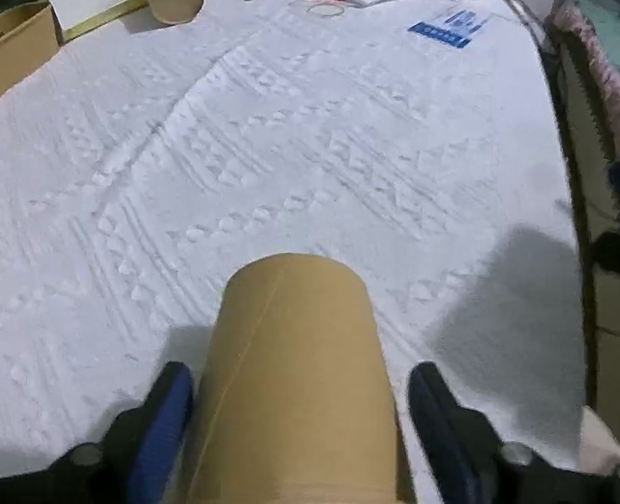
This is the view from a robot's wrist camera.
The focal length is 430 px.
> Measure how far the surface at x=72, y=15 and the surface at x=250, y=351 are from each other. Report lengths in cm.
Approximately 43.9cm.
> Measure how far the surface at x=105, y=76 and the surface at x=8, y=314 are from each other. Report lengths in cm.
Approximately 23.0cm.
> Measure how far the surface at x=558, y=286 and the surface at x=124, y=259 are from each other. Report lengths in cm.
Approximately 21.3cm.
> What's farther from the viewpoint: the surface at x=105, y=76 or the surface at x=124, y=259?
The surface at x=105, y=76.
